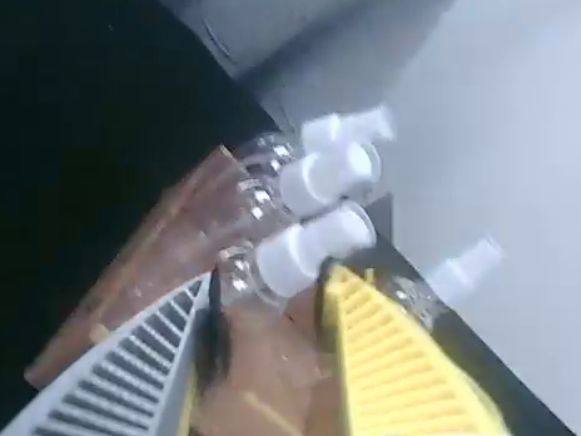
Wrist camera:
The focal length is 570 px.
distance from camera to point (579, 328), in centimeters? Roughly 96.1 cm.
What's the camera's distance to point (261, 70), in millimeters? Roughly 714 mm.
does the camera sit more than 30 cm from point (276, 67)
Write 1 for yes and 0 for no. 1
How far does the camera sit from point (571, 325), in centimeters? Roughly 97.1 cm.
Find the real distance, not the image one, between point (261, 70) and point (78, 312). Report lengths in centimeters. Roughly 51.8 cm.
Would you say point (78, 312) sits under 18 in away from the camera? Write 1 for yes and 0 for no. 1
